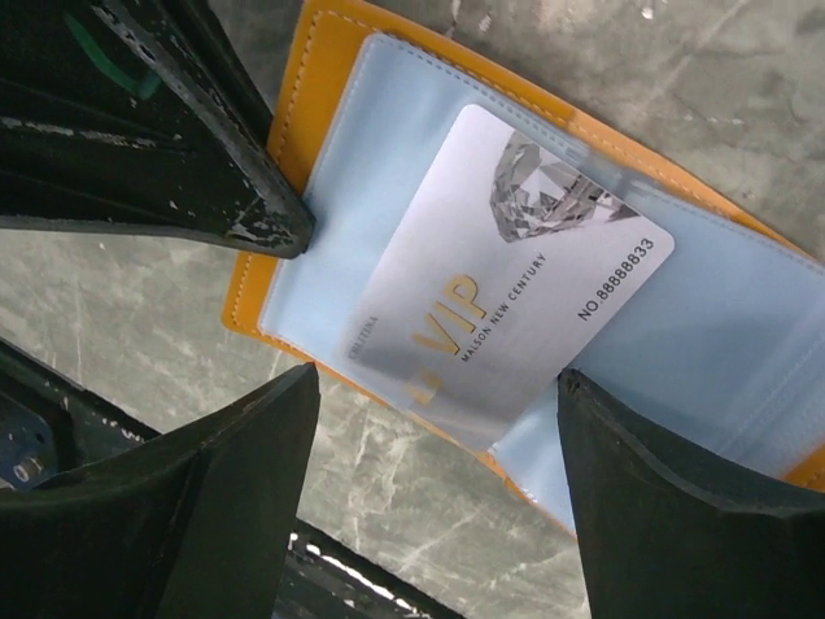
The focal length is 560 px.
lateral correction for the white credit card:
right
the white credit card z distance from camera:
13.1 centimeters
